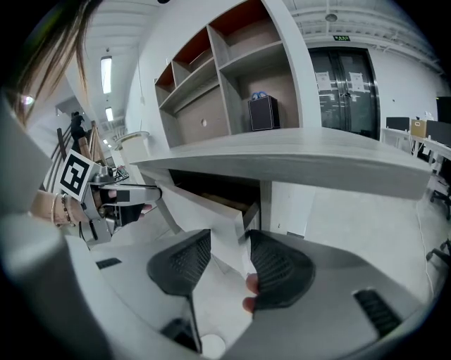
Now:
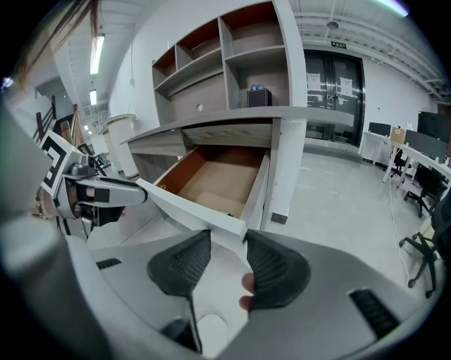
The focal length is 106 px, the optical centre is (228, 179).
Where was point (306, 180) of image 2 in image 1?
[326, 189]
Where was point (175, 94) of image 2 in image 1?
[180, 111]
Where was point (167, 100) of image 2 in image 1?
[173, 117]
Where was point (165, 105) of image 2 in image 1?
[172, 123]
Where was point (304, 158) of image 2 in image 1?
hidden
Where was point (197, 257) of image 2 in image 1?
on the gripper
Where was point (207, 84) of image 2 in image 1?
[208, 98]
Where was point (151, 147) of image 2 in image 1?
[151, 172]
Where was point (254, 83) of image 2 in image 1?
[255, 90]
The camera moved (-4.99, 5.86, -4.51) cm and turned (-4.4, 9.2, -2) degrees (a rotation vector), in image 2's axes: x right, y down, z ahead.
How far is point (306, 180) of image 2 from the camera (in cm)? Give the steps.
Same point in image 1: (326, 189)
Lens distortion: too large to triangulate
Depth ≈ 118.0 cm
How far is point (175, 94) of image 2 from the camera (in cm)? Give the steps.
Same point in image 1: (180, 111)
Lens distortion: too large to triangulate
Depth ≈ 63.0 cm
